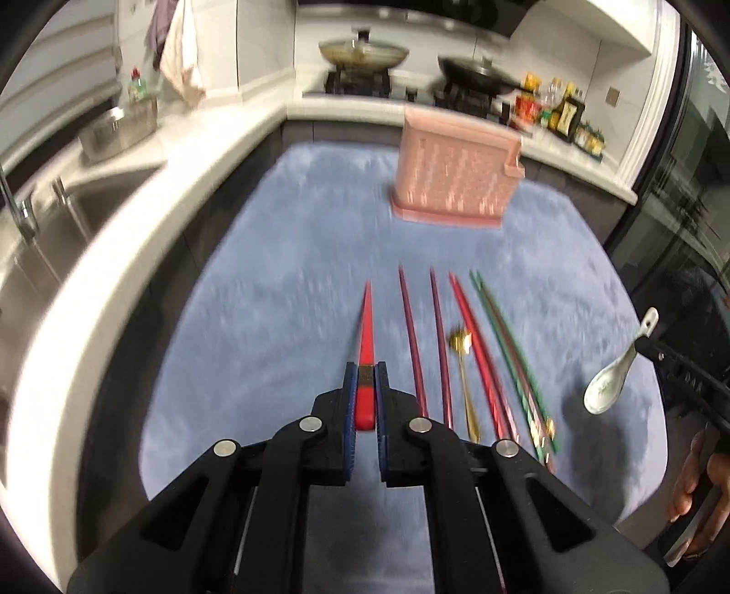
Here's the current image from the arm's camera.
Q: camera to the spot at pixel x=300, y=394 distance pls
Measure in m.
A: roughly 0.234 metres
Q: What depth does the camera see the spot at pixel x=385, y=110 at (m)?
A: roughly 0.626 metres
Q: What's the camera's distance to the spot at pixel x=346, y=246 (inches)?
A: roughly 13.8 inches
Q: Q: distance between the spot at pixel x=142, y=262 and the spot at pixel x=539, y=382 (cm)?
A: roughly 46.6 centimetres
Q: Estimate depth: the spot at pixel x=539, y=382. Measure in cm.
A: roughly 25.5 centimetres
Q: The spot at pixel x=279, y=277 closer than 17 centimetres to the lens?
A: nope
